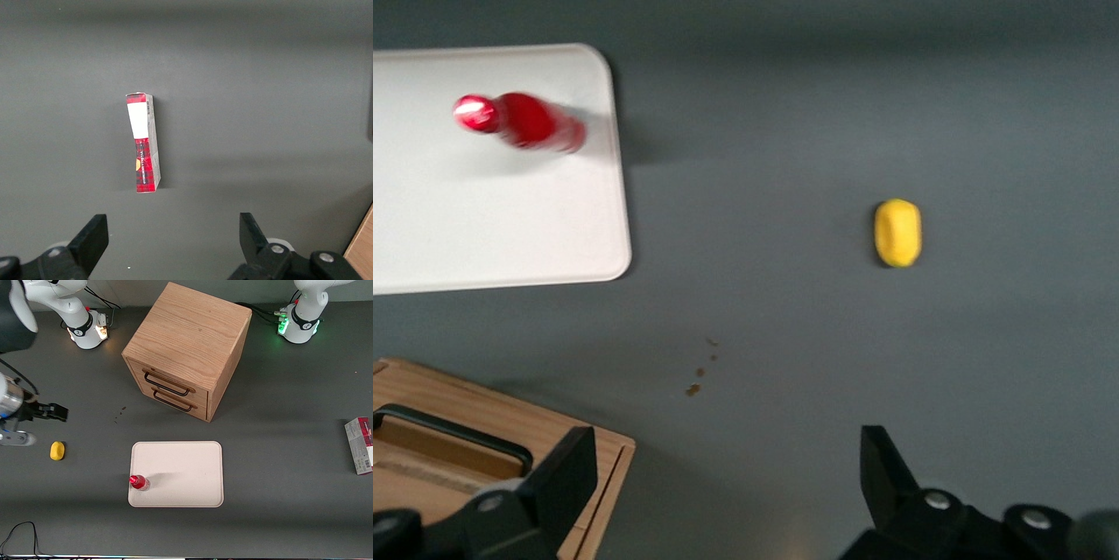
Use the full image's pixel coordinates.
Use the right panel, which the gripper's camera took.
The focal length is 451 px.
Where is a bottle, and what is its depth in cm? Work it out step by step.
Position in the image: (519, 119)
Endpoints: (511, 145), (530, 95)
Span in the image = sqrt((530 - 511)^2 + (145 - 95)^2) = 53 px
True span ≈ 4.8 cm
Depth = focal length * true span / span in the image = 451 * 4.8 / 53 = 40.8 cm
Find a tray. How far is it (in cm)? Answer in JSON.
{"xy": [491, 221], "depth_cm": 53.3}
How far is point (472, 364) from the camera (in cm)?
57.7
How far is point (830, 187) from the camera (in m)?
0.542
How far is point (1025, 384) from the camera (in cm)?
62.2
